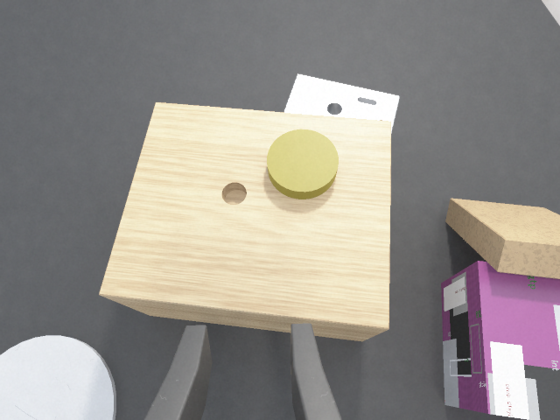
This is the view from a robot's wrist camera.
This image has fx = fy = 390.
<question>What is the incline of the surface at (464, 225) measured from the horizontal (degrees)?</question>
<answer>90 degrees</answer>
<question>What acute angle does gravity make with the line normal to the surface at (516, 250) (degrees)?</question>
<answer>38 degrees</answer>
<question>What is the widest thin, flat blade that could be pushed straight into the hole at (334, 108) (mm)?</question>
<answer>10 mm</answer>
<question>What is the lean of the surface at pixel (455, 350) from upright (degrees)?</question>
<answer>0 degrees</answer>
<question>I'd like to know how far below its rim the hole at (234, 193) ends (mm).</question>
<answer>9 mm</answer>
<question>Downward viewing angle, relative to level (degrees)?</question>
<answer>67 degrees</answer>
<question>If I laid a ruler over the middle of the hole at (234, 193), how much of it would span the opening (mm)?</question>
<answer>13 mm</answer>
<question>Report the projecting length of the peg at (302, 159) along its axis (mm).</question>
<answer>9 mm</answer>
